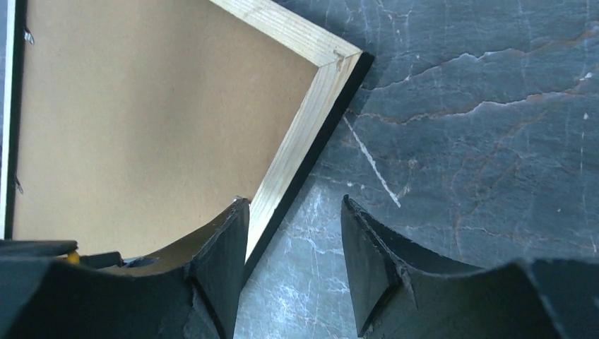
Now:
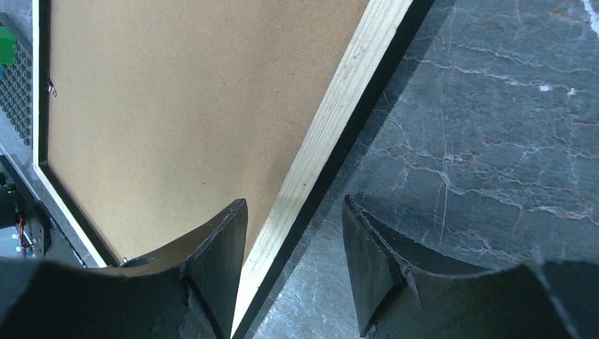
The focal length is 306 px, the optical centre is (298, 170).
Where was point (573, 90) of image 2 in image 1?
[363, 185]
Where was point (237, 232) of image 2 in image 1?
on the gripper
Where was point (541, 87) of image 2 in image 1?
[347, 184]
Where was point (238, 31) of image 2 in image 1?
[166, 149]
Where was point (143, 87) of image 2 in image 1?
[103, 187]
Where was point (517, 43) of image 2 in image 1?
[330, 157]
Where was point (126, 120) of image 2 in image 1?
[91, 212]
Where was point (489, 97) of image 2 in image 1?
[324, 190]
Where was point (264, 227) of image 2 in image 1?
hidden
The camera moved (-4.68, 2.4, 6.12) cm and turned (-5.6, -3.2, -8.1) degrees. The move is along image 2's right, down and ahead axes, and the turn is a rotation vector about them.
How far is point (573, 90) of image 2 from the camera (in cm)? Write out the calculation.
In image 1: (363, 185)
Lens distortion: small
Corrected for the turn = (363, 185) rotated by (5.6, 3.2, 8.1) degrees = (380, 166)
Parallax in x = 380 - 573 = -193 px
Pixels from centre = 380 - 298 = 82 px
Depth = (focal length × move right - pixels from centre × move ahead) / parallax = (306 × (-4.68) - 82 × 6.12) / (-193) = (-1432.08 - 501.84) / (-193) = -1933.92 / (-193) = 10.0 cm
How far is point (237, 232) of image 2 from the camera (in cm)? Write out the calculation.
In image 1: it moves with the camera, so can't triangulate
Depth by eye ≈ 12.3 cm
